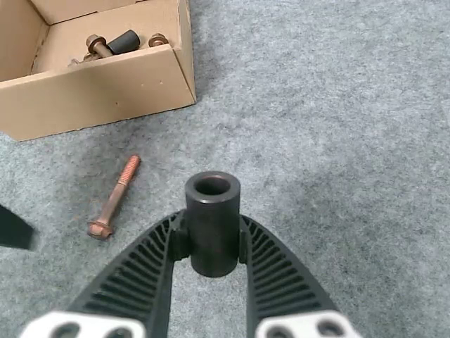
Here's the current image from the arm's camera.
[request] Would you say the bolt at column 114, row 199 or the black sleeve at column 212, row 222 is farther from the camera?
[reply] the bolt
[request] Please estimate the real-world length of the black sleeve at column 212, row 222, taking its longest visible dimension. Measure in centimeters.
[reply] 4.3 centimetres
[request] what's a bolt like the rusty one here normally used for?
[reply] It's used to fasten parts together.
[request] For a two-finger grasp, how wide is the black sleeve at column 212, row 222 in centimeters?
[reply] 2.0 centimetres
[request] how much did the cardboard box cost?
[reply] Can't tell from the photo.
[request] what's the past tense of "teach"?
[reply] The past tense of "teach" is "taught".
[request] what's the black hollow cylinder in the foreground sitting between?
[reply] It's between the two black ribbed gripper fingers.
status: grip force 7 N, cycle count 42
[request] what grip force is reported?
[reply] The reported grip force is 7 N.
